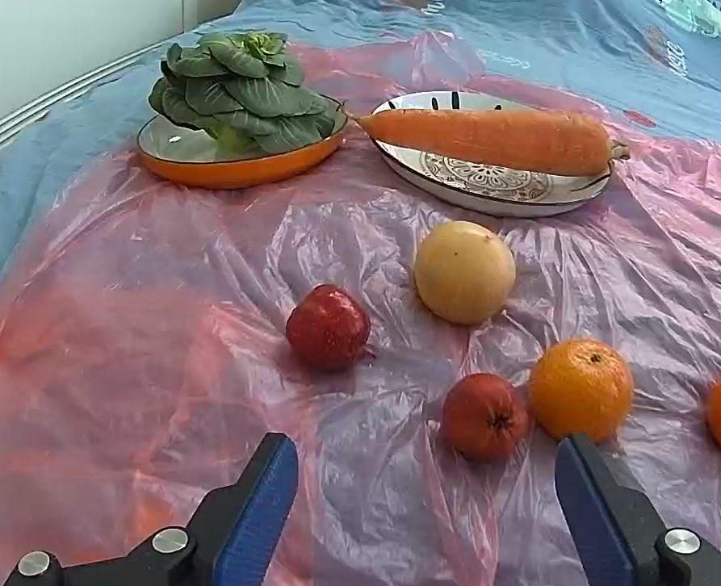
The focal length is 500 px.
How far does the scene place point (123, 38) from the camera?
935 mm

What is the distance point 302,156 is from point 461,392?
0.225 metres

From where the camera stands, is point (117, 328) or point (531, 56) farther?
point (531, 56)

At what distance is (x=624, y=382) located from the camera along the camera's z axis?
177 millimetres

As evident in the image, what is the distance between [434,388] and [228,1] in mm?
1459

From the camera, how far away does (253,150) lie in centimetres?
35.8

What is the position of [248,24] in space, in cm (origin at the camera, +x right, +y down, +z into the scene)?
(-20.1, -45.1, 73.8)

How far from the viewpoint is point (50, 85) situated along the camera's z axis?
30.94 inches

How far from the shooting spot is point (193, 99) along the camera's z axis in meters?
0.327

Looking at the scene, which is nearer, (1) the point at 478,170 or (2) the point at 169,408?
(2) the point at 169,408

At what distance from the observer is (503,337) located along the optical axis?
23.0 centimetres

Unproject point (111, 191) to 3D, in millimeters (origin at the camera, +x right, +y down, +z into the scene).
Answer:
(-172, -70, 305)

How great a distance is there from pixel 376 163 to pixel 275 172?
7.6 centimetres

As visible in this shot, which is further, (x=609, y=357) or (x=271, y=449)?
(x=609, y=357)

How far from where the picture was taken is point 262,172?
0.328 meters

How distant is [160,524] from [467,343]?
0.155 metres

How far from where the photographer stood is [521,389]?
0.204m
